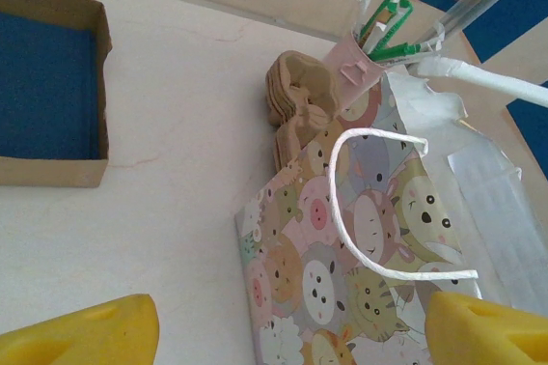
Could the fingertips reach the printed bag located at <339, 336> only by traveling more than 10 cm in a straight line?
Yes.
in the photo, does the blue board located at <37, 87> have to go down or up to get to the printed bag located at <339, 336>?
Down.
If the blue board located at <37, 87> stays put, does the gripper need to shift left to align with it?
Yes.
